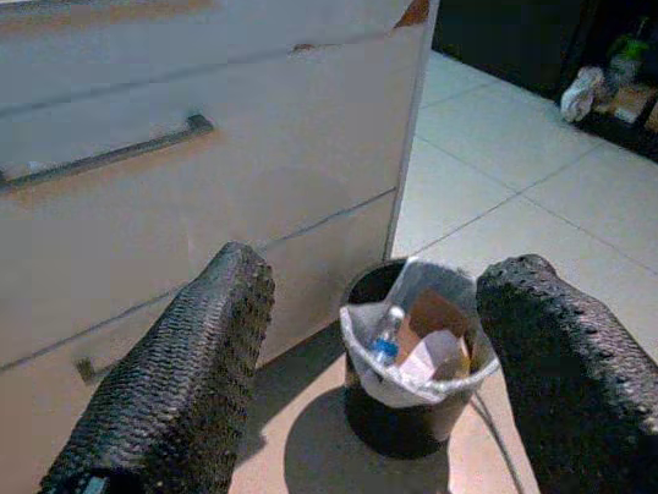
Seen from the camera, point (x=151, y=27) lies at a depth of 397 mm.
From the lens, point (x=241, y=280) is about 87 mm away.
The depth of point (x=240, y=308) is 81 mm.
The range from the camera to point (x=581, y=373) is 67 mm.
